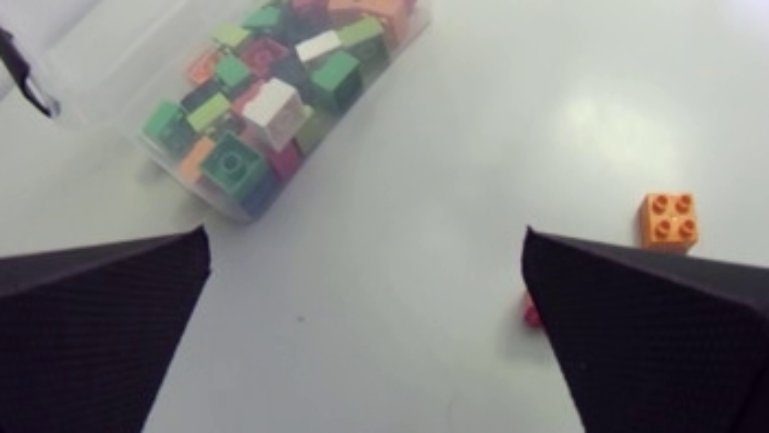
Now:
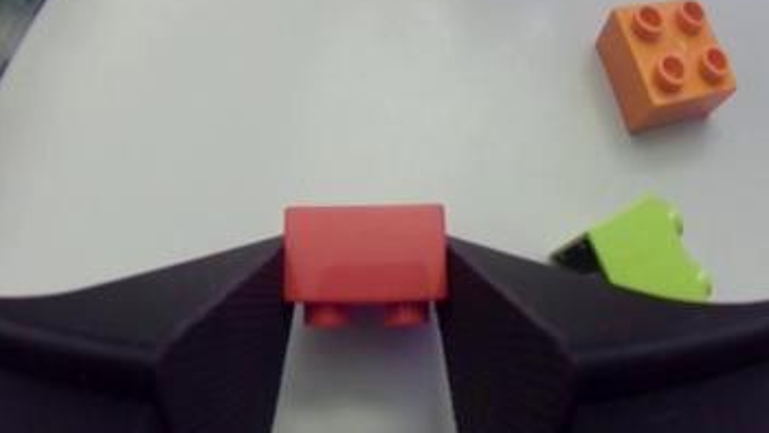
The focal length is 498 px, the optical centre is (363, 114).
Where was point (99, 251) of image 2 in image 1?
[378, 257]
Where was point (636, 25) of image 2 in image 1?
[654, 203]
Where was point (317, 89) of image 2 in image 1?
[504, 203]
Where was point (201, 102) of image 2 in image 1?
[445, 196]
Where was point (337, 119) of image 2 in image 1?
[510, 220]
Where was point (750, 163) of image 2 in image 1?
hidden
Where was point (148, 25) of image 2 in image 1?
[417, 147]
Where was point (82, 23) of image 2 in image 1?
[374, 133]
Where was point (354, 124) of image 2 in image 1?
[518, 223]
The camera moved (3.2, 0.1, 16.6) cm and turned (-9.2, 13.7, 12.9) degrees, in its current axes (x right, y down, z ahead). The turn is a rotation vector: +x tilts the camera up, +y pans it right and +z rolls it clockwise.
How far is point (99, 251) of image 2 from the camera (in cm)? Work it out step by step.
In image 1: (378, 257)
Lens distortion: too large to triangulate
Depth ≈ 13.2 cm
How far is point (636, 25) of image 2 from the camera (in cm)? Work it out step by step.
In image 1: (654, 203)
Lens distortion: too large to triangulate
Depth ≈ 12.0 cm
